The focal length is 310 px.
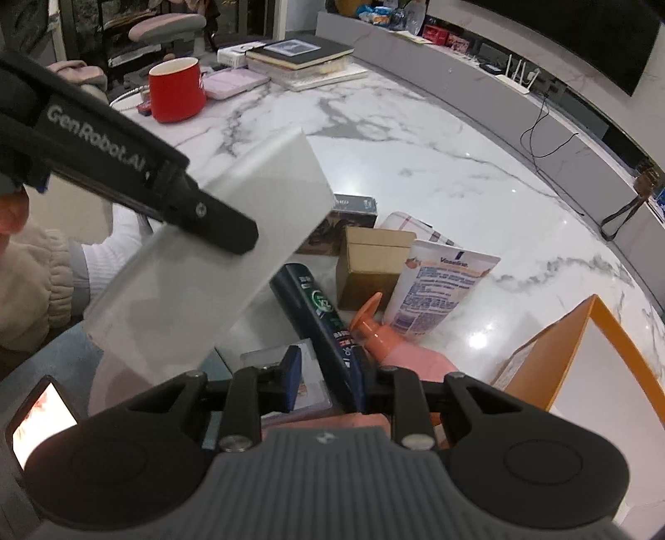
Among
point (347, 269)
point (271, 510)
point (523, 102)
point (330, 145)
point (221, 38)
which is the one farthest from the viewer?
point (221, 38)

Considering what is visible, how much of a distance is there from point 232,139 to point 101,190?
372 millimetres

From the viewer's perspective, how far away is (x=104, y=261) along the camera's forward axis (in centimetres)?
25.9

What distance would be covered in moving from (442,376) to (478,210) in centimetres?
26.6

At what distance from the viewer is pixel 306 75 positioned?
51.6cm

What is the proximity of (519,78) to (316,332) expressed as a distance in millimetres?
1941

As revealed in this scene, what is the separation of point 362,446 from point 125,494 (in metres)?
0.045

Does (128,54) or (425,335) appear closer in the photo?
(425,335)

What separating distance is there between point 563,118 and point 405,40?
1.097m

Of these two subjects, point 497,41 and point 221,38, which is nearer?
point 497,41

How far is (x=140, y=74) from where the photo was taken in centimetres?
138.4

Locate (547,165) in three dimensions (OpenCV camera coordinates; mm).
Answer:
(1181, -613, 1283)

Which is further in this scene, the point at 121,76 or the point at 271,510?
the point at 121,76

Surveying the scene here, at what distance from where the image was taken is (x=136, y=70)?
4.656 feet

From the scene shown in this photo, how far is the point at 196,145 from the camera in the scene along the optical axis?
0.384m

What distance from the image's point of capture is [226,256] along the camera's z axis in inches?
5.91

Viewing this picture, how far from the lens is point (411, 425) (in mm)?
62

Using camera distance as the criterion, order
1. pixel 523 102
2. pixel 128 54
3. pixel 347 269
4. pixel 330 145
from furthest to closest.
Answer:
pixel 128 54, pixel 523 102, pixel 330 145, pixel 347 269

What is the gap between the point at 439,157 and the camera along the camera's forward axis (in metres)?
0.434

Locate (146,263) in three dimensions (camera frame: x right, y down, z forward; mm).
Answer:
(-81, -7, 123)

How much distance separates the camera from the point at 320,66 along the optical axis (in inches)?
20.79

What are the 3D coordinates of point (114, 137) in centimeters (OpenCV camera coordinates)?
(-5.9, -3.9, 6.5)

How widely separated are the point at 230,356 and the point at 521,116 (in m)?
1.780
